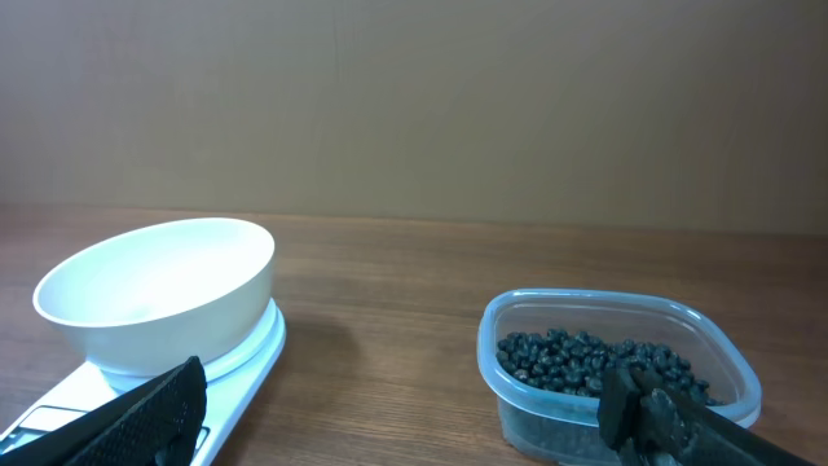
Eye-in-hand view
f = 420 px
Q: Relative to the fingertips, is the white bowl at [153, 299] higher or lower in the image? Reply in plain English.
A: The white bowl at [153, 299] is higher in the image.
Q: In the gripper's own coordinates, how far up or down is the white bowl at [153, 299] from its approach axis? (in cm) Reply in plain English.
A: The up/down offset of the white bowl at [153, 299] from the tool axis, in gripper coordinates, is 14.4 centimeters down.
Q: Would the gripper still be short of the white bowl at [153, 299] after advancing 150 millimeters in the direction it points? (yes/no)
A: Yes
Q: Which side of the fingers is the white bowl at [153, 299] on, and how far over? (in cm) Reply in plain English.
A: Laterally, the white bowl at [153, 299] lies away from the gripper tips by 23.7 centimeters to the left.
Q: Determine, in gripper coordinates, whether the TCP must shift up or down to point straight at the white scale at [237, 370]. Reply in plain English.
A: For pointing at the white scale at [237, 370], the required vertical shift in gripper coordinates is down.
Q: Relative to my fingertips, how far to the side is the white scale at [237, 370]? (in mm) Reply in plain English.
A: With respect to the gripper tips, the lateral displacement of the white scale at [237, 370] is 137 millimeters to the left.
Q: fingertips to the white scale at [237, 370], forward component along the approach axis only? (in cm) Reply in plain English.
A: The axial distance from the jaws to the white scale at [237, 370] is 18.1 centimeters.
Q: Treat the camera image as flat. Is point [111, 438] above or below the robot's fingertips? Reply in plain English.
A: Point [111, 438] appears below the robot's fingertips in the camera image.
